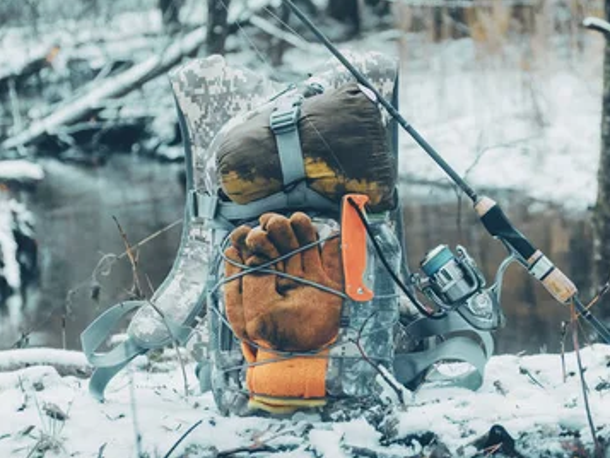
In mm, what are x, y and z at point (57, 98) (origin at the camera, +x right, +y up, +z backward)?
(-4199, 2213, -16311)

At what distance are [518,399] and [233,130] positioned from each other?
1116 mm

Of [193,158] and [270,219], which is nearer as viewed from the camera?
[270,219]

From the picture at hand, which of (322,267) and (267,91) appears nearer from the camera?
(322,267)

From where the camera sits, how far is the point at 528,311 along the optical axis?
719cm

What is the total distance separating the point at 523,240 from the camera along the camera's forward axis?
269 cm

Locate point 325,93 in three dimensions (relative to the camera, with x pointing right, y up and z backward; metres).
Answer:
(0.06, 0.39, -2.70)

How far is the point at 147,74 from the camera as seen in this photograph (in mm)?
13898

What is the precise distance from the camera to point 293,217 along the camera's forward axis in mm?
2519

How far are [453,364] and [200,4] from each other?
50.6ft

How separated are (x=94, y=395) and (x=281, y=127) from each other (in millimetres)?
1081

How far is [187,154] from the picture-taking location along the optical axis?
10.9ft

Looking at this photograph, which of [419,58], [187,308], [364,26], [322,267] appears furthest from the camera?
[364,26]

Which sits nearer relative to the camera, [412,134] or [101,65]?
[412,134]

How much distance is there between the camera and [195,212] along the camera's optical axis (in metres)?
3.30

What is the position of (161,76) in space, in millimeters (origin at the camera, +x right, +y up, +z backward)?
(-2298, 2450, -15363)

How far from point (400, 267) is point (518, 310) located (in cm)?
462

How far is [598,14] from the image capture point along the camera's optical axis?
1303 centimetres

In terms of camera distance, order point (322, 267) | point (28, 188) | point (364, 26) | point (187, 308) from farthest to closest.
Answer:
point (364, 26) > point (28, 188) > point (187, 308) > point (322, 267)

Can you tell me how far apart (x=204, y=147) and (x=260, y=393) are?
1.08 meters

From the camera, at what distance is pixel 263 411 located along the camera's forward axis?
2.57 meters

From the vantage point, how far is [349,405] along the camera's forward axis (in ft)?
8.39

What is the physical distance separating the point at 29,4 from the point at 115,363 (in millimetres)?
14372
